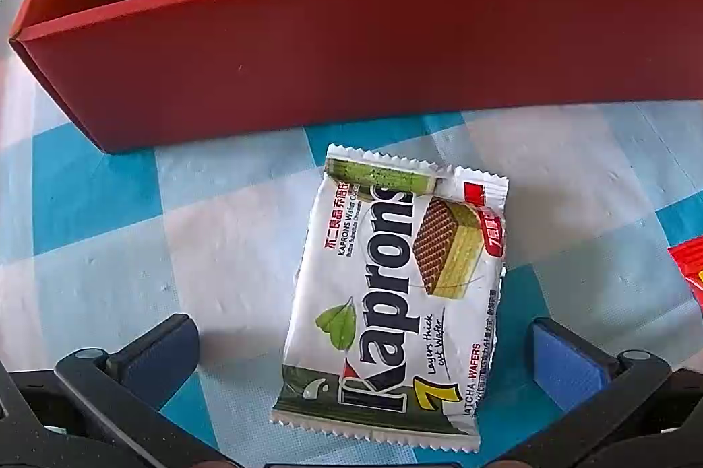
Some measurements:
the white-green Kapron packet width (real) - 5.6 centimetres.
